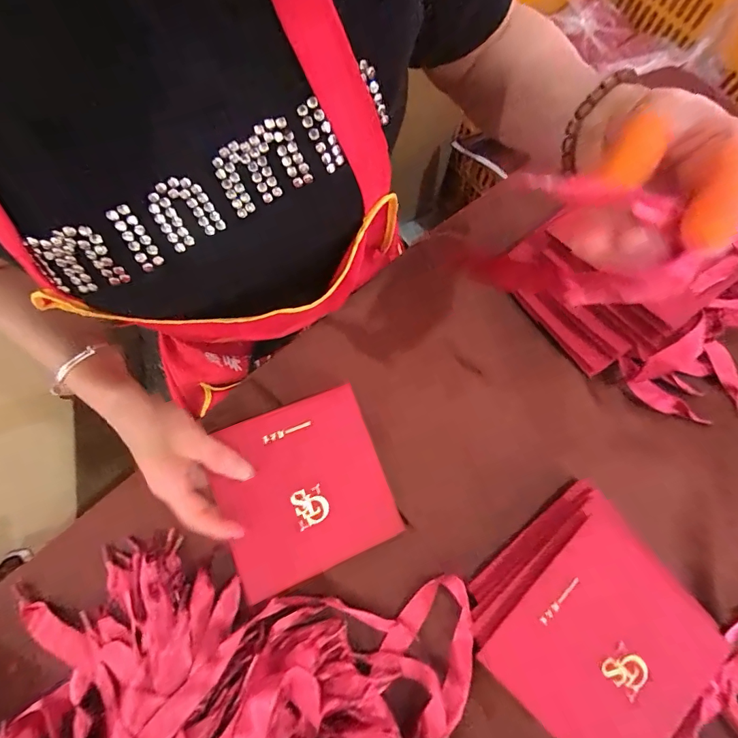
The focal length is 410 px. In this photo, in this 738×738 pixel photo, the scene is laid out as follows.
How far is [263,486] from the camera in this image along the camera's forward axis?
0.339m

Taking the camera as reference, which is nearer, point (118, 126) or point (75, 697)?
point (118, 126)

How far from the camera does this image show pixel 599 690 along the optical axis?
0.300 meters

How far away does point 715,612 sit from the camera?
0.340 metres

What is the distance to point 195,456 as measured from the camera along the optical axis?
315mm

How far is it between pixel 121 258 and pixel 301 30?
0.427 ft

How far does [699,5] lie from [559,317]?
2.920ft

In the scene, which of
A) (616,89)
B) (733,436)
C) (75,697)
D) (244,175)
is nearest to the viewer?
(244,175)

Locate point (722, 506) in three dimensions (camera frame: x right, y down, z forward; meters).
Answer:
(0.315, 0.123, 0.371)

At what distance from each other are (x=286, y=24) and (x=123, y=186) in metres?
0.100

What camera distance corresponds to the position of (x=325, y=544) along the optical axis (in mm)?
344

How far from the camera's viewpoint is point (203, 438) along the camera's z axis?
32.0cm

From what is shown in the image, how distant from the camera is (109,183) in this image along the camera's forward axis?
183 millimetres

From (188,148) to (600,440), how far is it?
1.289 ft

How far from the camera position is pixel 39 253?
192 mm

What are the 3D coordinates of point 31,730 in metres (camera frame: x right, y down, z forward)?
(-0.263, 0.282, 0.315)

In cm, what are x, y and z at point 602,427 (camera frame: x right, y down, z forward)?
(21.8, 5.5, 38.6)

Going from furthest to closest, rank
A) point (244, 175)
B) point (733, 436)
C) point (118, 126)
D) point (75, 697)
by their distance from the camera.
point (733, 436)
point (75, 697)
point (244, 175)
point (118, 126)

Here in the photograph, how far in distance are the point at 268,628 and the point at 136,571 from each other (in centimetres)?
12.2

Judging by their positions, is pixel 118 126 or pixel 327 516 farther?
pixel 327 516

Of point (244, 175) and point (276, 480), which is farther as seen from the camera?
point (276, 480)

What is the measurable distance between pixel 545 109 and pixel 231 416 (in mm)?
361

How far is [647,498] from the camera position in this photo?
1.208ft
